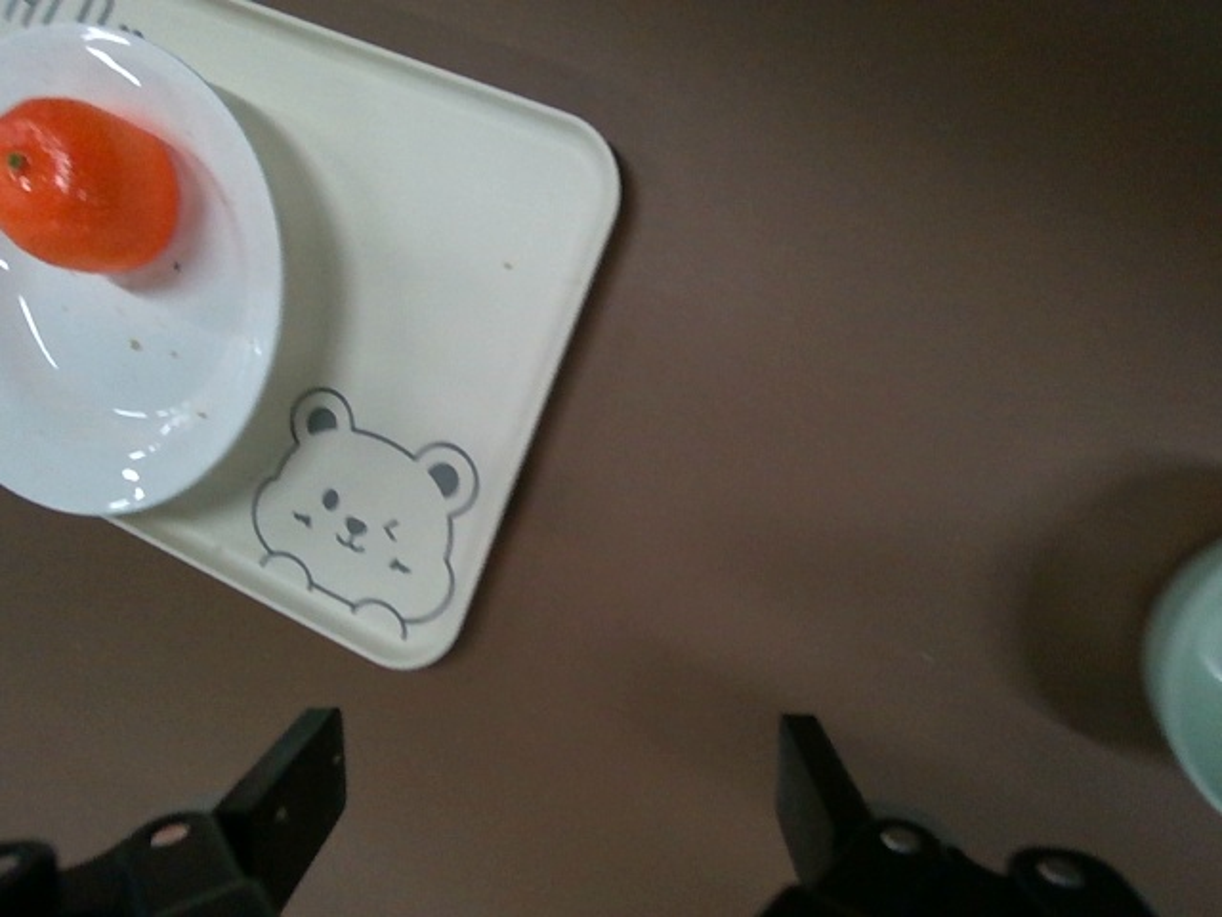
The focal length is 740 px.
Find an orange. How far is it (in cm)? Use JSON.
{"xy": [86, 176], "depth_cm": 31.0}
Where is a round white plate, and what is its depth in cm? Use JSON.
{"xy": [134, 373], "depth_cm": 38.1}
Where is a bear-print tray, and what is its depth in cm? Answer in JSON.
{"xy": [447, 205], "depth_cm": 33.7}
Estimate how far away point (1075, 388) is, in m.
0.29
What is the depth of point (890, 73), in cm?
29.3
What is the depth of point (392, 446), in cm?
35.0
